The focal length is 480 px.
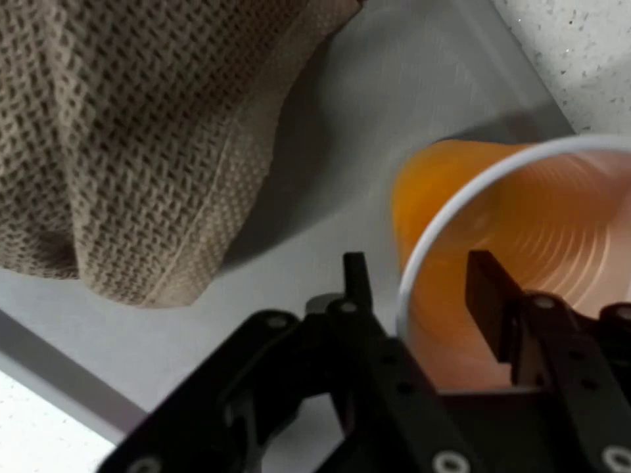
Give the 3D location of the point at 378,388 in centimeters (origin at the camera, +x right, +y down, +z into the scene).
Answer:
(1.1, 2.7, 8.6)

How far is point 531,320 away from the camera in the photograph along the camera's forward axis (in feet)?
0.36

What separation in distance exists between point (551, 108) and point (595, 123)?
3.2 cm

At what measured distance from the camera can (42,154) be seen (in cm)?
15.1

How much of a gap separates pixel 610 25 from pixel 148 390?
311 millimetres

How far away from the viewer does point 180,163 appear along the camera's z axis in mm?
151

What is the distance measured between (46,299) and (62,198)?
0.13 metres

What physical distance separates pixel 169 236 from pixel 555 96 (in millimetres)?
184

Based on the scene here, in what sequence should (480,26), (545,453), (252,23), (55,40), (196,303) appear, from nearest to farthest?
1. (545,453)
2. (55,40)
3. (252,23)
4. (480,26)
5. (196,303)

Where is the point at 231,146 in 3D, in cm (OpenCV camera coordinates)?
(-2.7, -2.9, 15.8)

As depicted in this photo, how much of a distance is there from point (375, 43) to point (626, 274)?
0.14 metres

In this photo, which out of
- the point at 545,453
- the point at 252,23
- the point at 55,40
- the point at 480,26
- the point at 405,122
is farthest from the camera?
the point at 405,122

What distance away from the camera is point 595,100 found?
22.1 centimetres

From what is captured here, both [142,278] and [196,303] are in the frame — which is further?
[196,303]

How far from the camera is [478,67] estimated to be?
21.1 cm

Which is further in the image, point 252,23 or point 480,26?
point 480,26

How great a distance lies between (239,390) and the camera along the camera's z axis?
9.9 centimetres

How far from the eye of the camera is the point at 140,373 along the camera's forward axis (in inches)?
11.44

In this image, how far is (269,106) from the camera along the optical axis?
177 mm

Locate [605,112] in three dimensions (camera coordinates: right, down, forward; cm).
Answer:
(13.8, -5.9, 22.4)

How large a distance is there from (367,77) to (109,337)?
202 millimetres

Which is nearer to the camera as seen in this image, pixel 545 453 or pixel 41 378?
pixel 545 453

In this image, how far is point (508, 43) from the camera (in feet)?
0.65
